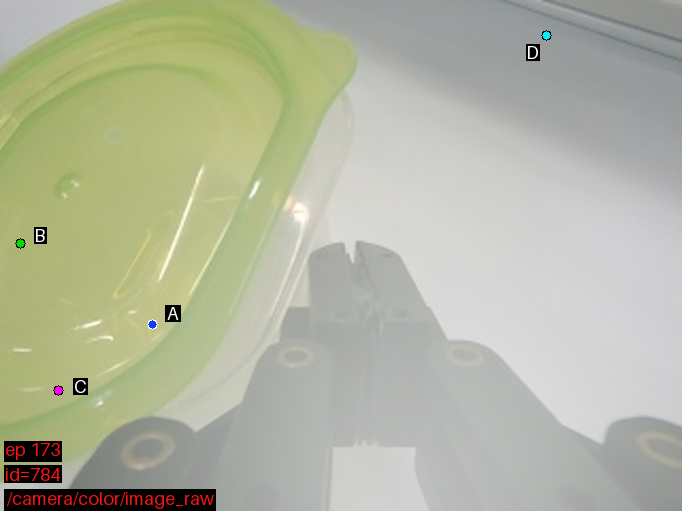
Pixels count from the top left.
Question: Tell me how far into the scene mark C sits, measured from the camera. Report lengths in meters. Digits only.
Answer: 0.125

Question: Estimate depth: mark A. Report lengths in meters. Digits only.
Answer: 0.133

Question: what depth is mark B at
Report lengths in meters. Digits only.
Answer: 0.164

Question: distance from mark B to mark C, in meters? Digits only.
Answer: 0.070

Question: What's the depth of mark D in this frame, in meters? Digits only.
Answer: 0.158

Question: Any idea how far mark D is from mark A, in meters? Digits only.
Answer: 0.158

